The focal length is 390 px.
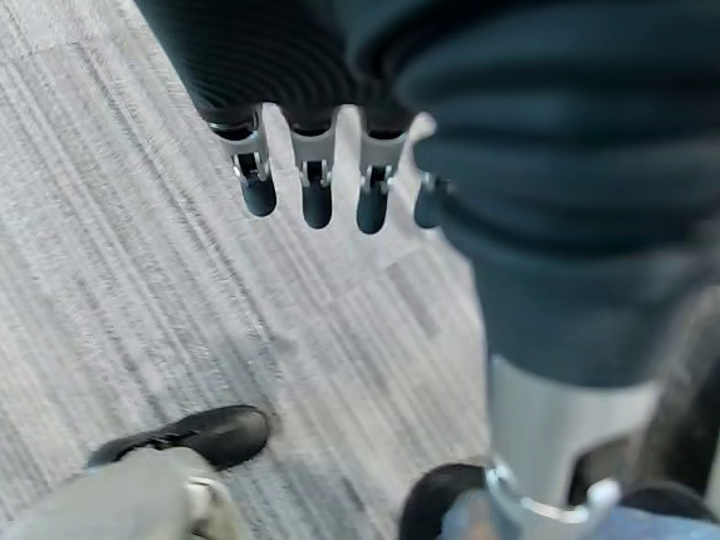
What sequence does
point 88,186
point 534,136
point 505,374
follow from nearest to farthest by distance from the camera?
point 534,136, point 505,374, point 88,186

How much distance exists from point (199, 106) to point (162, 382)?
41.2 cm

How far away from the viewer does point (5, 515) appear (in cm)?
38.0

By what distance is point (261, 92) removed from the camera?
91 millimetres

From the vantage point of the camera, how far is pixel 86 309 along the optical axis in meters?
0.440

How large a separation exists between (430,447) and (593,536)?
28.9cm

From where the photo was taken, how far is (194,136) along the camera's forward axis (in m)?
0.502

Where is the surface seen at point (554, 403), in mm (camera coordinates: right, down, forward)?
(33, 23, 65)

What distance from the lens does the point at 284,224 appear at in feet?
1.665

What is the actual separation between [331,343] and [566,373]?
43.9 centimetres

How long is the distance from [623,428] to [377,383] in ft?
1.448

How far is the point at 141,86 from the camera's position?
1.641 feet

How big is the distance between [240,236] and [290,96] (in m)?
0.422

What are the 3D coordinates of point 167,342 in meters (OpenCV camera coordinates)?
(-0.215, 0.082, 0.449)

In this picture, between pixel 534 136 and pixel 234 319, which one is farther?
pixel 234 319

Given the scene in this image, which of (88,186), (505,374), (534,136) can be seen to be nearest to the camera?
(534,136)

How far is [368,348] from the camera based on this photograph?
1.628 ft

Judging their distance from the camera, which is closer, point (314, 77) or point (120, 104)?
point (314, 77)

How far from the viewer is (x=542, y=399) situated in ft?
0.217

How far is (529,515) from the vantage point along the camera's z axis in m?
0.082

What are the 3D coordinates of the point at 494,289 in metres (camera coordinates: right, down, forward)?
(0.021, 0.003, 0.060)

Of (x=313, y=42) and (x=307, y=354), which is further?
(x=307, y=354)

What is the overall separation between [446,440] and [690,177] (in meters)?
0.510
